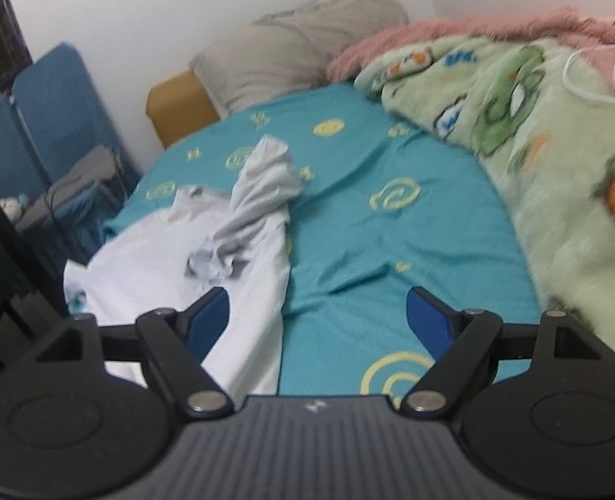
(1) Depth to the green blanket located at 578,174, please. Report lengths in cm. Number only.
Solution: 23.1
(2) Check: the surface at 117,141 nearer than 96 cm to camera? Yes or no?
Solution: no
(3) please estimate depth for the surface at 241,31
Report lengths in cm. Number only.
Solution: 103.1
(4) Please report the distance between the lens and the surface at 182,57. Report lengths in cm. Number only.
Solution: 117.3
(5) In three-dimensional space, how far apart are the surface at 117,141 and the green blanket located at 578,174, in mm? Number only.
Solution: 1516
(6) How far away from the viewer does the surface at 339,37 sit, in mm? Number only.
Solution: 984
